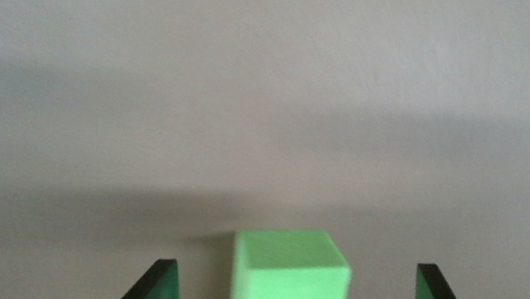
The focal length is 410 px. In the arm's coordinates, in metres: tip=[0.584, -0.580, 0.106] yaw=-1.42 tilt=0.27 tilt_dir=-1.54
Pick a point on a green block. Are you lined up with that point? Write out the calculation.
Green block: at (291, 275)
Spot straight below the gripper: (264, 205)
Error right in the picture ≈ 0.005 m
Error up in the picture ≈ -0.016 m
Picture right, in the arm's axes = (cos(yaw), sin(yaw)) = (cos(-1.42), sin(-1.42)) = (0.150, -0.989)
Picture up, in the arm's axes = (-sin(yaw), cos(yaw)) = (0.989, 0.150)
Move = error right * picture right + error up * picture up = 0.005 * (0.150, -0.989) + (-0.016) * (0.989, 0.150) = (-0.015, -0.007) m
Target = tip + move = (0.584, -0.580) + (-0.015, -0.007) = (0.569, -0.587) m
Length of the move = sqrt((-0.015)^2 + (-0.007)^2) = 0.017 m
Lined up (within 0.02 m)? 0.017 < 0.02, so yes
